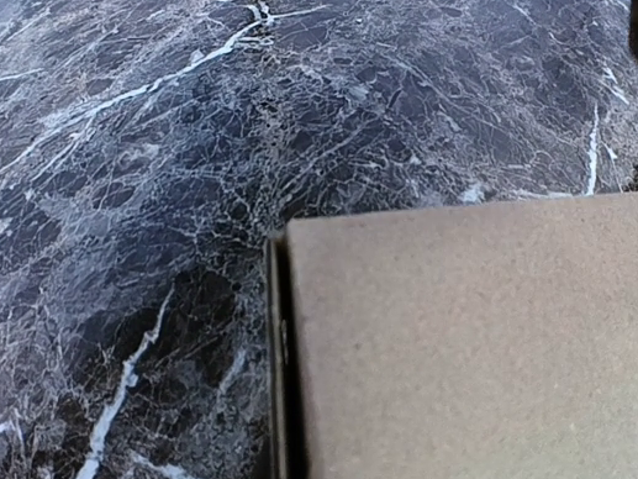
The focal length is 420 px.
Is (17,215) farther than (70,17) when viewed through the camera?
No

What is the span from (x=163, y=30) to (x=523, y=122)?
8.91 inches

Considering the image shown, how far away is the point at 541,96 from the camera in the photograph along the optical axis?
0.229m

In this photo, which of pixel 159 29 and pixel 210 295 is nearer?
pixel 210 295

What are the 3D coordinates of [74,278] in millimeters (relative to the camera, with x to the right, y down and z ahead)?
(-96, 16, 147)

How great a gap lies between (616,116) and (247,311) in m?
0.265

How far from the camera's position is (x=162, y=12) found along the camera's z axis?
248 mm

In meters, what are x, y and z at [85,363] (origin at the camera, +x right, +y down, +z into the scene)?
(-0.083, 0.045, 0.131)

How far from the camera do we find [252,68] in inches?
8.57

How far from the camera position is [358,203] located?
6.89 inches

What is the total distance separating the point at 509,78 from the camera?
9.24 inches

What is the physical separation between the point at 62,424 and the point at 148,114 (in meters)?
0.149

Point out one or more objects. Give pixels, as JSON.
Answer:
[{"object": "cardboard", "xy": [478, 362]}]

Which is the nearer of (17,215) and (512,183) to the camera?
(17,215)

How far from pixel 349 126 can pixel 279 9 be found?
4.78 inches

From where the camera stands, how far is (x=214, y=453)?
121mm

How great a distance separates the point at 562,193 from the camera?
0.622 ft

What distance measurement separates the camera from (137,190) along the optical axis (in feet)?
0.559
